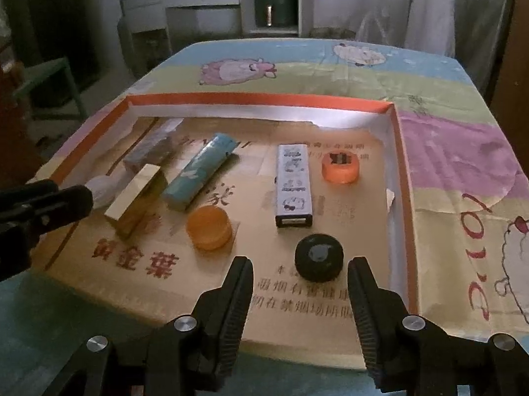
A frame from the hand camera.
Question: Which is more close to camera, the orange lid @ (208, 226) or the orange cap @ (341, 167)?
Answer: the orange lid

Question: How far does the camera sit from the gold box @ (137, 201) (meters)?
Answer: 0.21 meters

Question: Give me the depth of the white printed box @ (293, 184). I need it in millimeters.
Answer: 221 millimeters

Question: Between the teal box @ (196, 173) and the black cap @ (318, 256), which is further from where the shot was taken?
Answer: the teal box

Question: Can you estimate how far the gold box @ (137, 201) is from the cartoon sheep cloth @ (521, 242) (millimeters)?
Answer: 301 millimeters

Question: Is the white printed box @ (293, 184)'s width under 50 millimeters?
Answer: yes

